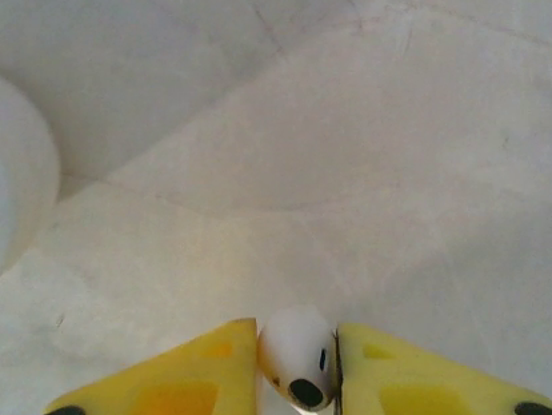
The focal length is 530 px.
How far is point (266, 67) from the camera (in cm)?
9.5
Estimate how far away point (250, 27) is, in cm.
9.3
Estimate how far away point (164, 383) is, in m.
0.070
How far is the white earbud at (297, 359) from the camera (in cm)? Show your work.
Physical size ~ 1.5 cm
Endpoints: (297, 307), (297, 406)
Apparent size = 406 - 307 = 99 px
Distance from the camera = focal length * physical size / apparent size = 530 * 1.5 / 99 = 8.0 cm
